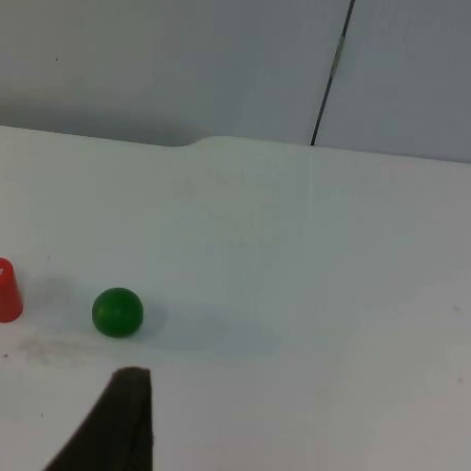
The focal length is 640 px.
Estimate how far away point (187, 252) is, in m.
0.62
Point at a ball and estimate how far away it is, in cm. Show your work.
Position in the image: (118, 306)
Opposite edges: (92, 312), (142, 312)
Apparent size = 142 - 92 = 50 px
True size ≈ 4.2 cm
Distance = focal length × true size / apparent size = 640 × 4.2 / 50 = 53.8 cm
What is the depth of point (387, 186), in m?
0.69
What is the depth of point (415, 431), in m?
0.51
